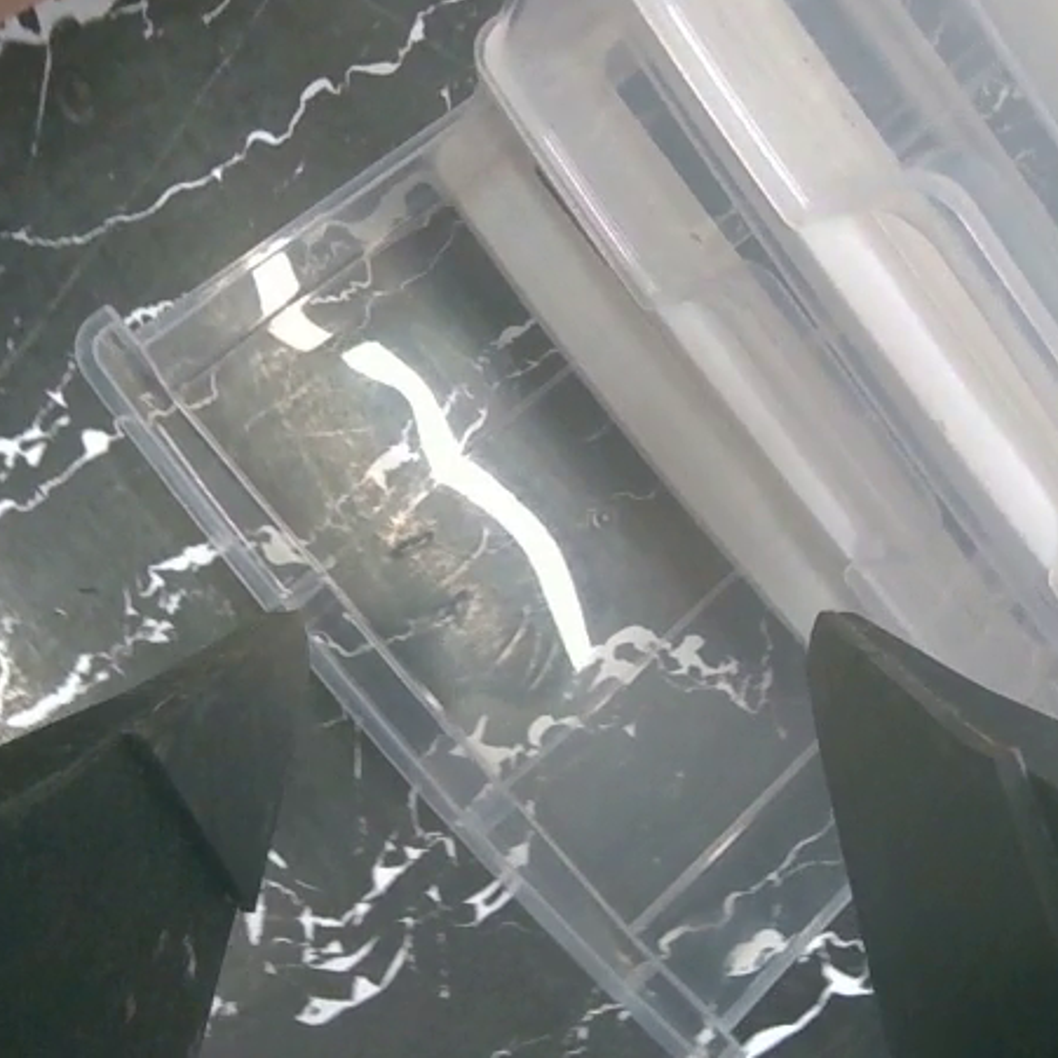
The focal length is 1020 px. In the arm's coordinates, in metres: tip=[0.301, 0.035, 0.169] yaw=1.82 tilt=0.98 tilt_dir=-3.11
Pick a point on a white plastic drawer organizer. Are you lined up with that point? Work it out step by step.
White plastic drawer organizer: pixel (716, 360)
Where the gripper would land if lowered vertically: (392, 608)
Error right in the picture ≈ 0.068 m
Error up in the picture ≈ 0.062 m
Picture right, in the arm's axes = (cos(yaw), sin(yaw)) = (cos(1.82), sin(1.82)) = (-0.247, 0.969)
Picture up, in the arm's axes = (-sin(yaw), cos(yaw)) = (-0.969, -0.247)
Move = error right × picture right + error up × picture up = 0.068 × (-0.247, 0.969) + 0.062 × (-0.969, -0.247) = (-0.077, 0.051) m
Target = tip + move = (0.301, 0.035) + (-0.077, 0.051) = (0.224, 0.086) m
Distance to move = √((-0.077)² + 0.051²) = 0.092 m
Lined up (within 0.02 m)? 0.092 ≥ 0.02, so no
